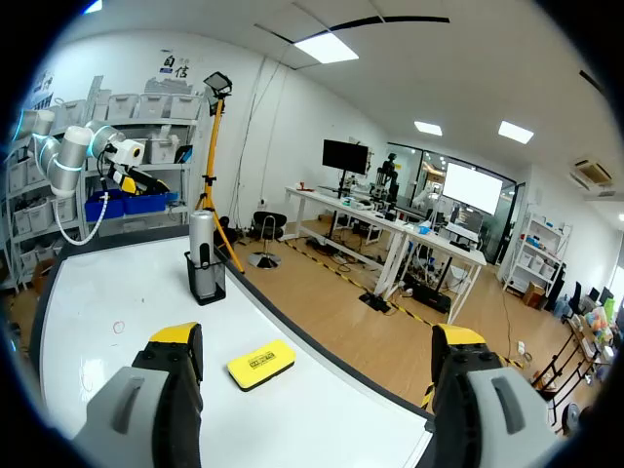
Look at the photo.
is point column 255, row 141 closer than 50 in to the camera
no
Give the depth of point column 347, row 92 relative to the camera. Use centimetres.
316.2 cm
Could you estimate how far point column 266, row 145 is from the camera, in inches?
107.2 in
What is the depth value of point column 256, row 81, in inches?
85.1 in
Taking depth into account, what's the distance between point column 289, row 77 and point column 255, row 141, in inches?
48.9 in
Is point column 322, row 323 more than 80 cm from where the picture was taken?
yes
